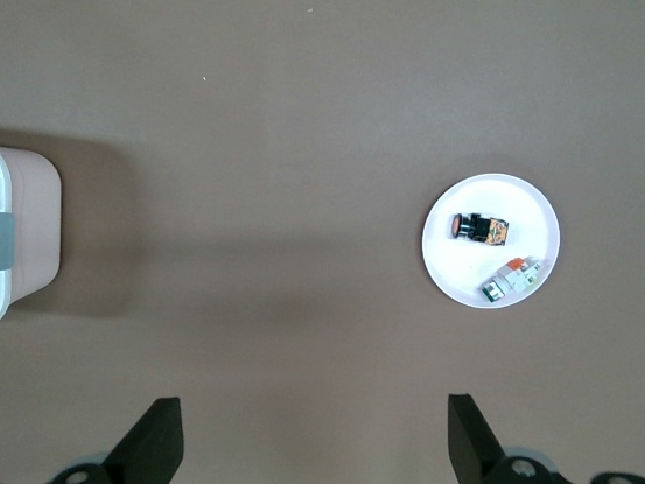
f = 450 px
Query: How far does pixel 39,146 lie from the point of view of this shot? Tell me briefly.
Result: Looks like 64.6 cm.
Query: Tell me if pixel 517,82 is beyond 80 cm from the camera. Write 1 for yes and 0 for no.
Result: 0
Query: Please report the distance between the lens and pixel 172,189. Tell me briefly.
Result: Maybe 64.1 cm.
